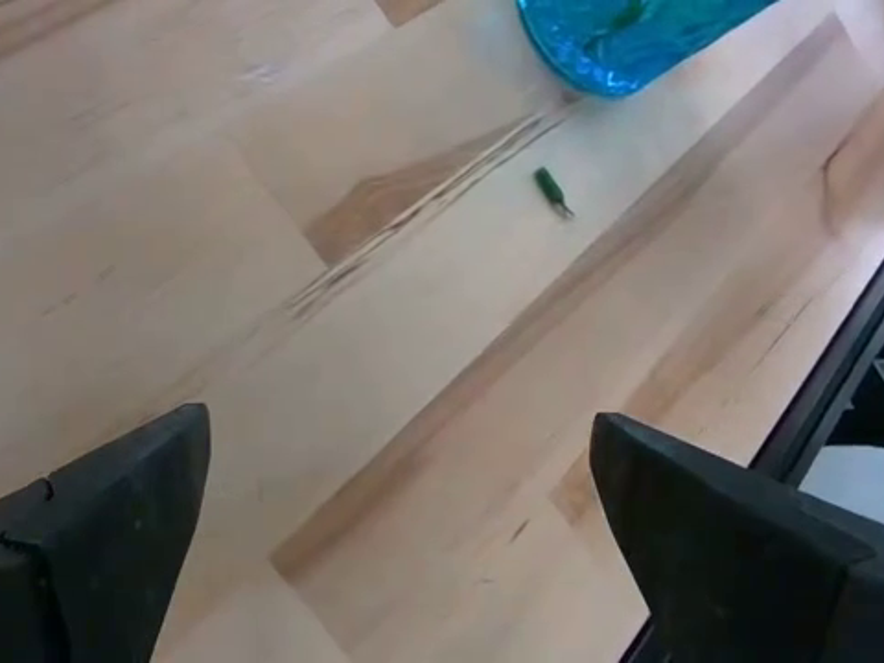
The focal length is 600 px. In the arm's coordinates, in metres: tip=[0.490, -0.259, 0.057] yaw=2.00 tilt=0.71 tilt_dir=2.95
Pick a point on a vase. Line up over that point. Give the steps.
Vase: pixel (619, 39)
Spot straight below the gripper: (324, 445)
Offset right in the picture ≈ 0.084 m
Offset up in the picture ≈ 0.122 m
Picture right, in the arm's axes = (cos(yaw), sin(yaw)) = (cos(2.00), sin(2.00)) = (-0.416, 0.909)
Picture up, in the arm's axes = (-sin(yaw), cos(yaw)) = (-0.909, -0.416)
Move = offset right * picture right + offset up * picture up = 0.084 * (-0.416, 0.909) + 0.122 * (-0.909, -0.416) = (-0.146, 0.026) m
Target = tip + move = (0.490, -0.259) + (-0.146, 0.026) = (0.344, -0.233) m
Length of the move = sqrt((-0.146)^2 + 0.026^2) = 0.148 m
Lined up to begin with (within 0.02 m)? 0.148 >= 0.02, so no
